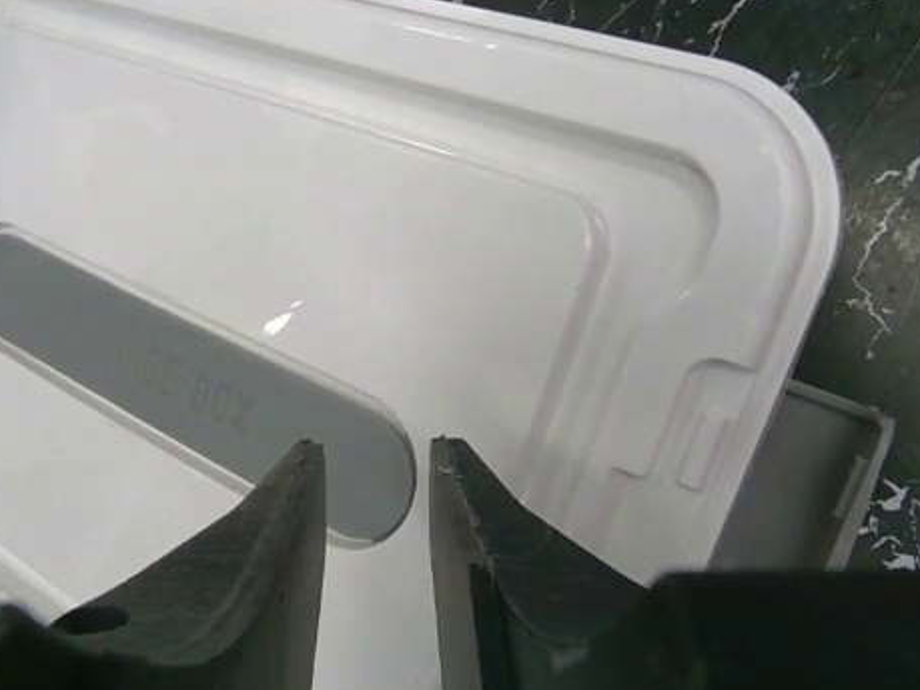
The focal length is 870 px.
[request] What forward advance puts the fingertips level with the white lid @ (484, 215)? [centimeters]
[reply] Approximately 5.9 cm
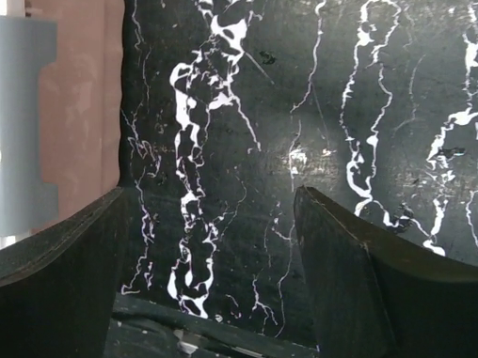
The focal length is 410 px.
[request] What forward advance puts the fingertips level with the grey latch @ (9, 42)? [centimeters]
[reply] Approximately 6.8 cm
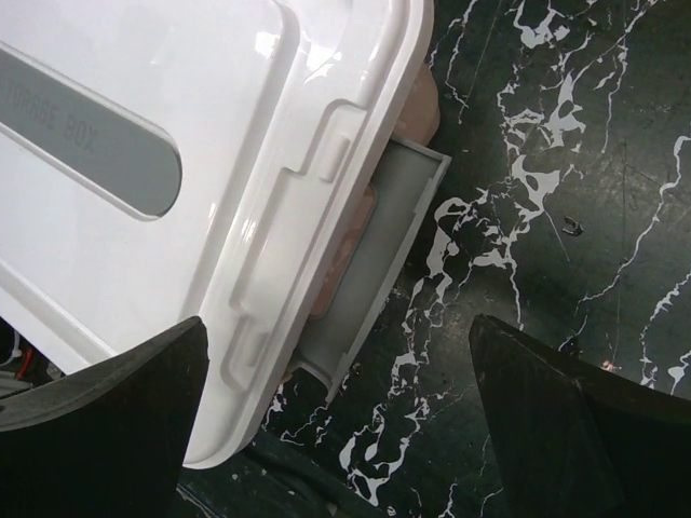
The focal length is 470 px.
[request] What forward advance puts the fingertips level with the white lid? [centimeters]
[reply] Approximately 6.6 cm
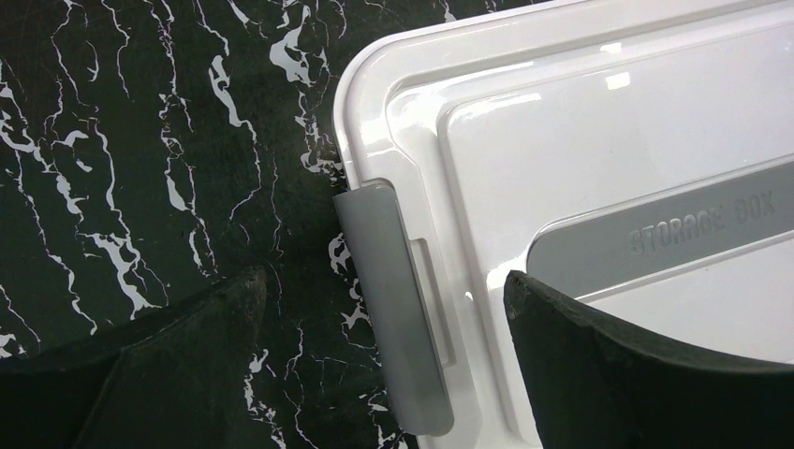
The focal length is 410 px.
[request] What forward advance puts the fingertips level with the lid? [centimeters]
[reply] Approximately 5.9 cm
